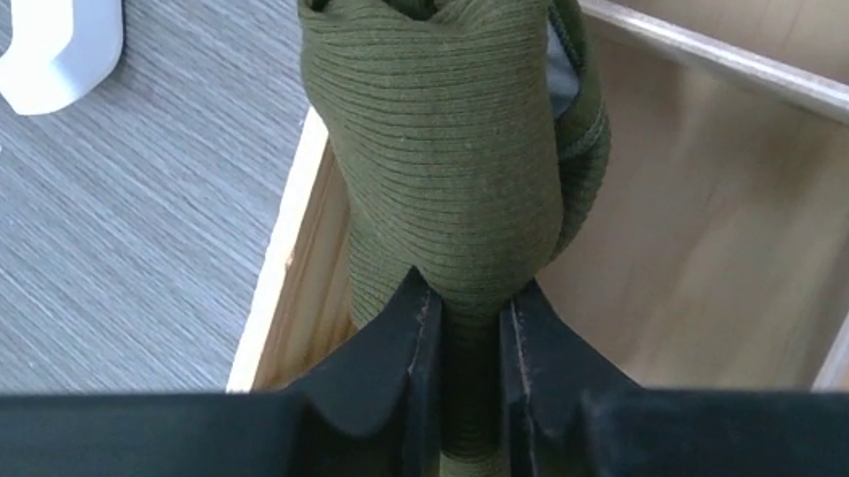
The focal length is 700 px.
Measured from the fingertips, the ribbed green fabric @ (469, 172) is 49 mm away.
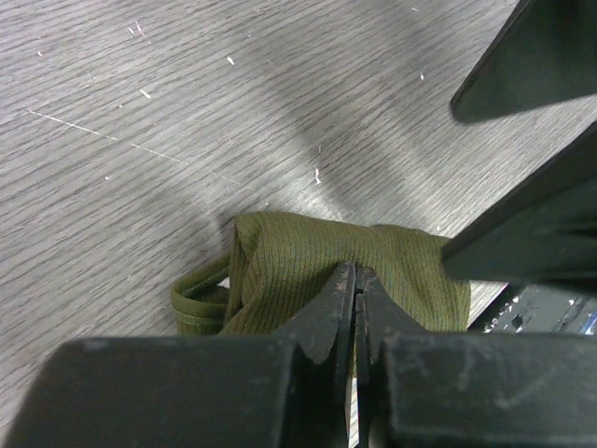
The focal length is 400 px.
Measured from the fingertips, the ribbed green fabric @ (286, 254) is 30 mm away.
